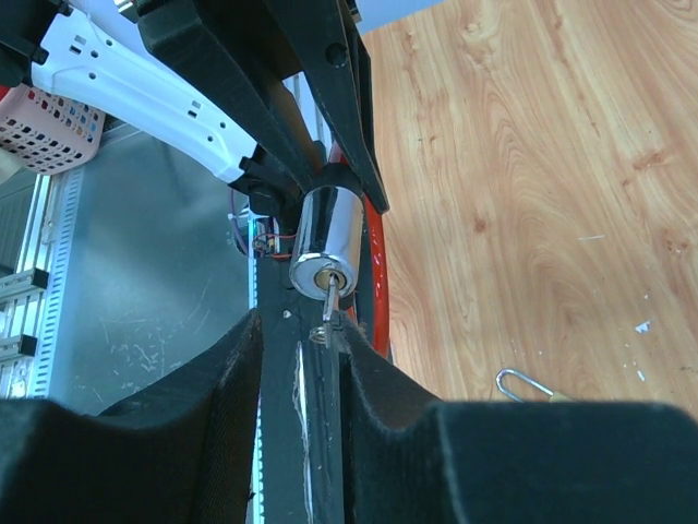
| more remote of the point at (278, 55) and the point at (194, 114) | point at (194, 114) |
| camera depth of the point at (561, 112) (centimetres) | 52.6 |
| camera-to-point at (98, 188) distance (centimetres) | 76.6 |
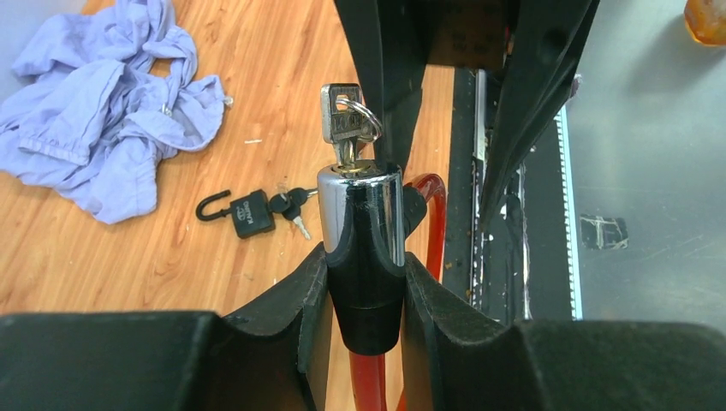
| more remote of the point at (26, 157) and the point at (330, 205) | point at (26, 157) |
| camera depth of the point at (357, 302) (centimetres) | 11.1 |
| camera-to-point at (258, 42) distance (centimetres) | 63.8 |
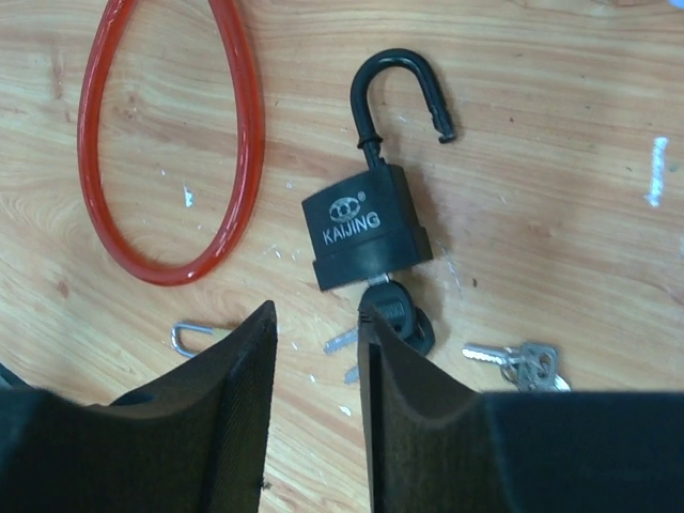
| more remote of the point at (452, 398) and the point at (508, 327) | point at (508, 327) |
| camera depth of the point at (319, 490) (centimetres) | 27.4 |
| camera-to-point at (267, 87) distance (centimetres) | 25.8 |
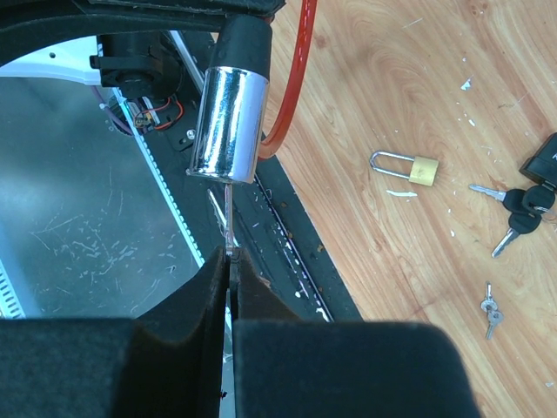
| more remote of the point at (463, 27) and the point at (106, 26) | point at (463, 27) |
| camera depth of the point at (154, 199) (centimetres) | 52.4 |
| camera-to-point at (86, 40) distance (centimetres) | 36.4 |
